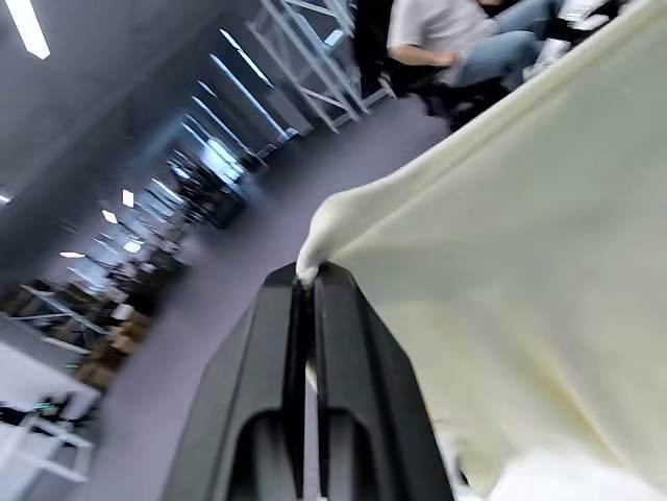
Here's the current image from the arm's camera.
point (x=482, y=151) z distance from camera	3.6 inches
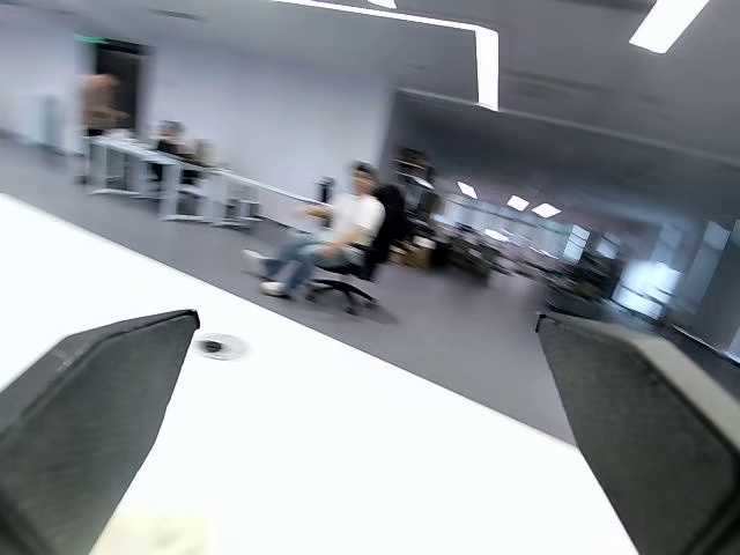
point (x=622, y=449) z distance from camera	2.5 inches
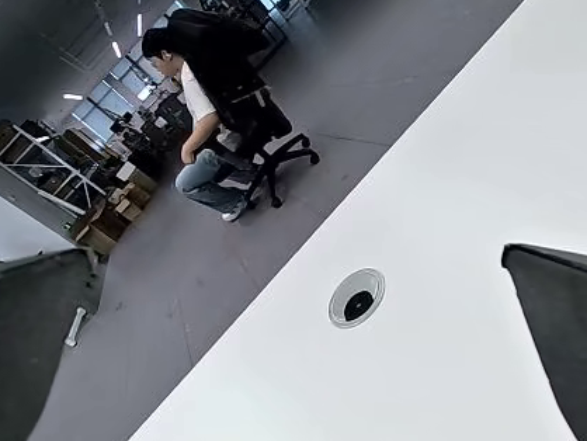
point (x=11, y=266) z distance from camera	3.0 inches
